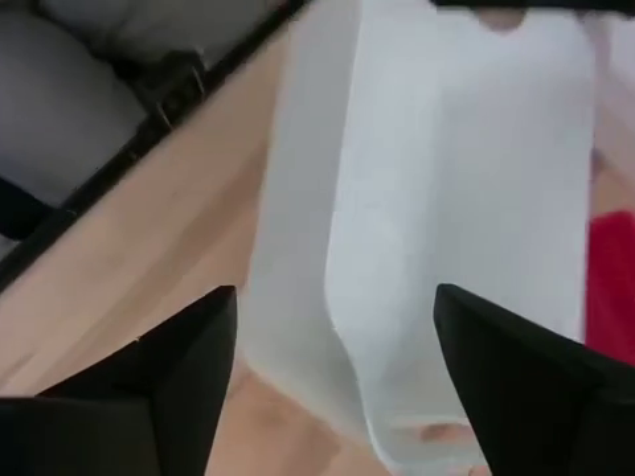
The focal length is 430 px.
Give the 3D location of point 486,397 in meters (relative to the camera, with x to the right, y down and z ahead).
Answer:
(0.033, 0.031, 0.085)

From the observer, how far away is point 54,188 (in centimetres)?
58.6

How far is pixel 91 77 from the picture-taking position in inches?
22.31

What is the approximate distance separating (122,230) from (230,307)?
0.280 meters

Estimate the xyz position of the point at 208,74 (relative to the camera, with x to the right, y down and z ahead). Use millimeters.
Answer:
(-94, -141, 368)

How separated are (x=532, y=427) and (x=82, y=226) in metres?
0.349

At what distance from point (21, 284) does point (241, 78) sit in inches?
9.65

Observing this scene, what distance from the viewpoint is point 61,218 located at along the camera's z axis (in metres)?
0.335

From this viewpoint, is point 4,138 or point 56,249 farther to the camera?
point 4,138

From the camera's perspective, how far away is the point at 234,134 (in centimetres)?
36.6

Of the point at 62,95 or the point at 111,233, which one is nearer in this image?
the point at 111,233

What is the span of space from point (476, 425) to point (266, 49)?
372 millimetres

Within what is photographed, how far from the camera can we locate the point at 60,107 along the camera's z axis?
533 millimetres

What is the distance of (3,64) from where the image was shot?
517 millimetres

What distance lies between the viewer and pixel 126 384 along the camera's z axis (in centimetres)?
6.1

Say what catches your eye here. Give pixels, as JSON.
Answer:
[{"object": "white basket", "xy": [455, 198]}]

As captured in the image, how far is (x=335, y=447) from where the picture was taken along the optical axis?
0.319 meters

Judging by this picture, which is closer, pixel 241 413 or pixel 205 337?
pixel 205 337
